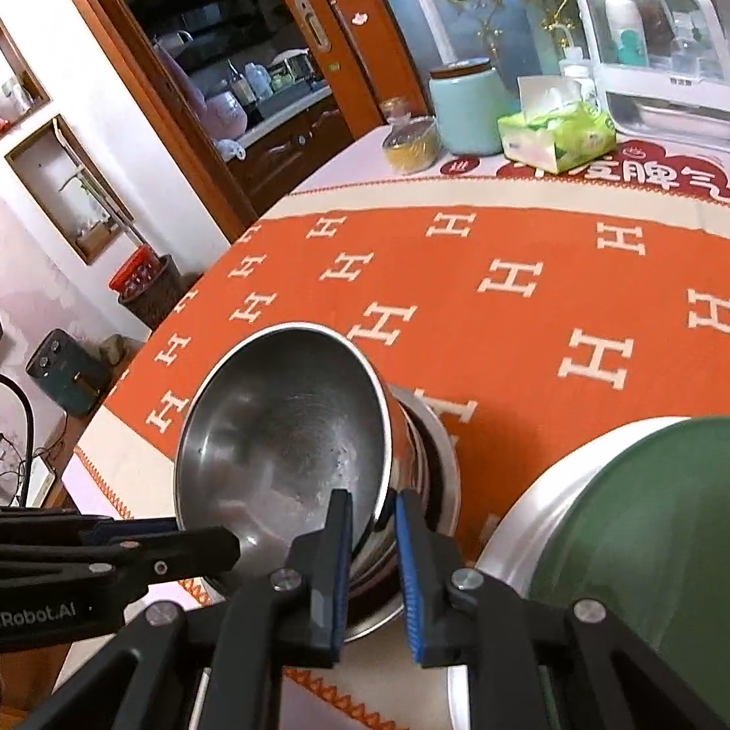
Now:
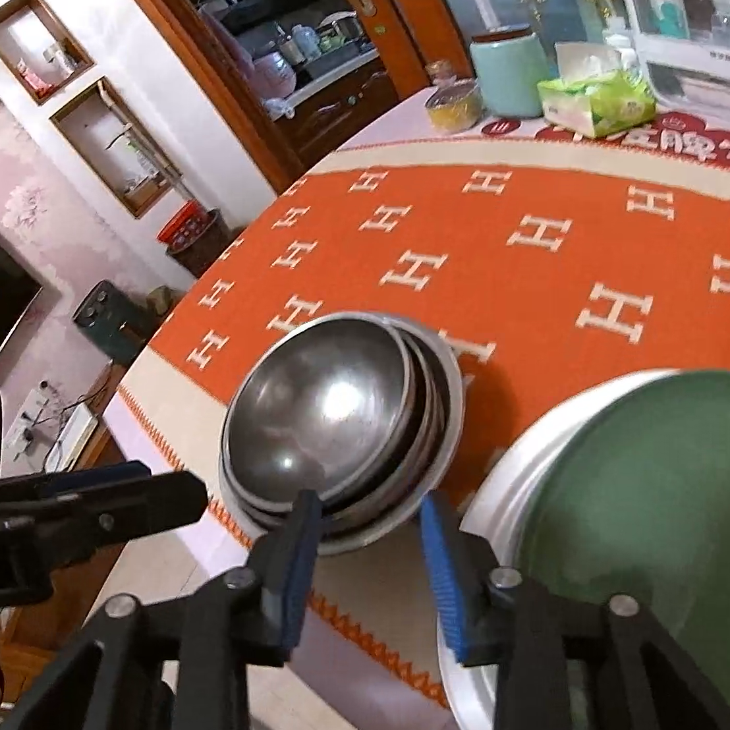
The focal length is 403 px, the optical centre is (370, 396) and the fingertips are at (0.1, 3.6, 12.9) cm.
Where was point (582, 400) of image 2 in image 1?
[576, 459]
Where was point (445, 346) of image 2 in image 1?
[424, 406]
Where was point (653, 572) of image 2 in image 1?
[662, 610]
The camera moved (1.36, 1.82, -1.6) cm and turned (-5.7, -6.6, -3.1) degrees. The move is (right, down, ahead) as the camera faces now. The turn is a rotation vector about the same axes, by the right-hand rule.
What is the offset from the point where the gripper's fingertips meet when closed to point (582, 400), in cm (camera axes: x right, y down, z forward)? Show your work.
In image 1: (576, 459)
Lens distortion: significant, but it mostly cancels in the depth
With the camera's turn undone = (576, 459) rotated by (5.7, 6.6, 3.1) degrees = (632, 434)
Disparity in x = 632 - 582 = 50 px
Pixels from centre = 632 - 370 = 262 px
Depth = (focal length · move right - pixels from centre · move ahead) / disparity = (403 · 1.36 - 262 · (-1.6)) / 50 = (548.08 - (-419.2)) / 50 = 967.28 / 50 = 19.3 cm
Right of the camera ≈ 11.2 cm
Down from the camera ≈ 0.2 cm
From the fingertips = (right, down, depth) - fingertips = (11.2, 0.2, 19.3) - (0.1, 3.6, 12.9) = (11.1, -3.4, 6.4) cm
Would the fingertips close on that exact spot? no
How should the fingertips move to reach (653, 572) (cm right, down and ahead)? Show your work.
In image 1: (662, 610)
Lens distortion: too large to triangulate
Estimated depth ≈ 12.6 cm
Right of the camera ≈ 11.9 cm
Down from the camera ≈ 7.4 cm
From the fingertips = (right, down, depth) - fingertips = (11.9, 7.4, 12.6) - (0.1, 3.6, 12.9) = (11.8, 3.8, -0.3) cm
Would the fingertips close on that exact spot? no
